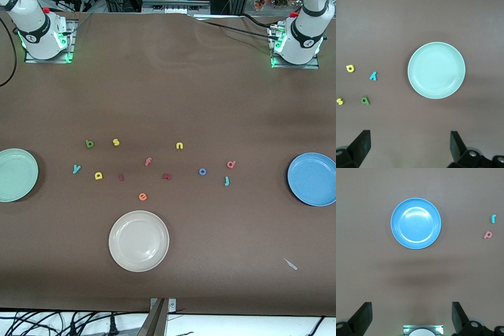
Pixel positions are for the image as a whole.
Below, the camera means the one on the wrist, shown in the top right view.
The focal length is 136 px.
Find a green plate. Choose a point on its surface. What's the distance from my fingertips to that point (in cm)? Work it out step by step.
Where the fingertips would meet: pixel (411, 133), depth: about 16.4 cm
Green plate: pixel (436, 70), depth: about 48.7 cm
Forward = object depth - fingertip depth = 48.7 - 16.4 = 32.3 cm
Right of the fingertips: about 7.0 cm
Down from the fingertips: about -11.0 cm
Distance = sqrt(forward^2 + right^2 + down^2) = sqrt(32.3^2 + 7.0^2 + (-11.0)^2) = 34.8 cm
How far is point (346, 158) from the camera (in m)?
0.102
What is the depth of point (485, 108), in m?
0.530
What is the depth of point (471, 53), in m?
0.474
